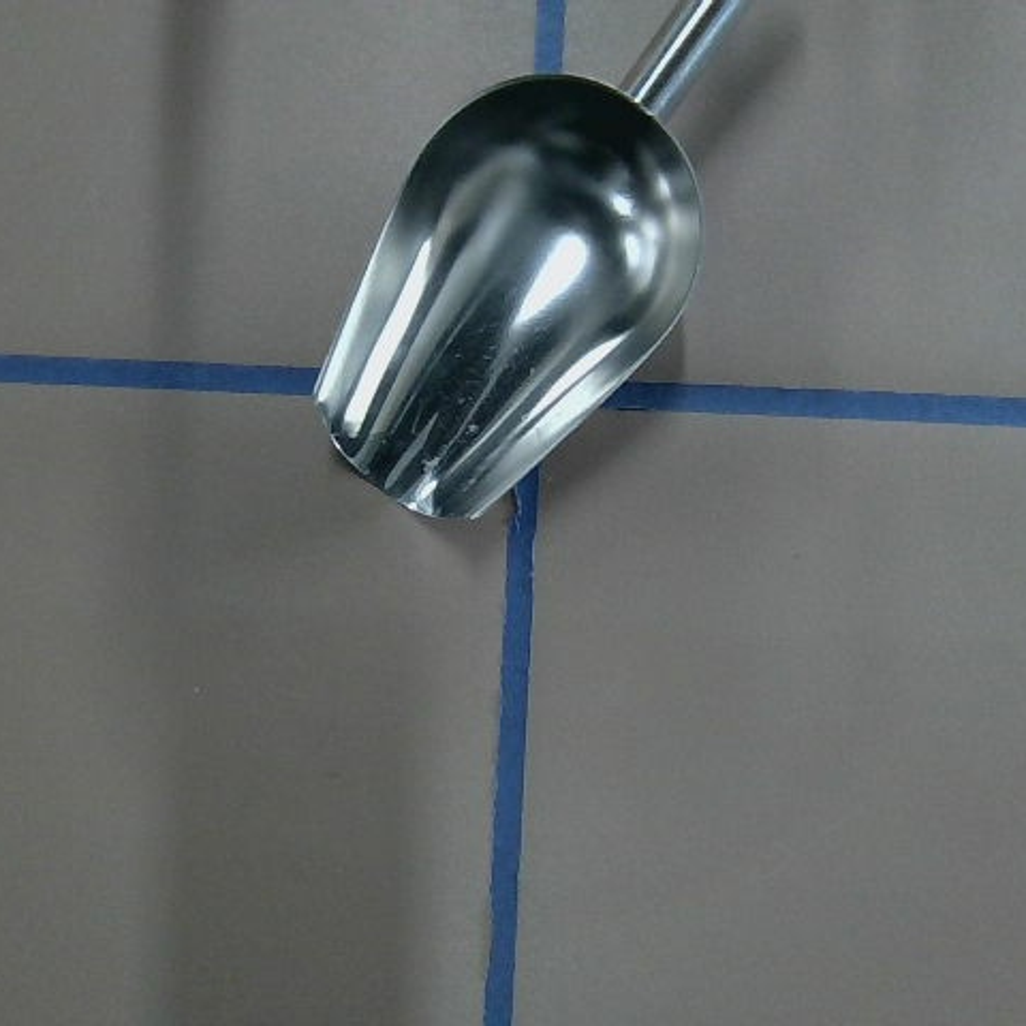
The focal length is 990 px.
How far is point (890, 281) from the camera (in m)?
0.347
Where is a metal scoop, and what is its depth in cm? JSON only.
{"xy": [522, 300], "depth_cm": 33.1}
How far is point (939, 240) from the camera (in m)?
0.347
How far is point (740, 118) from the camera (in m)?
0.350
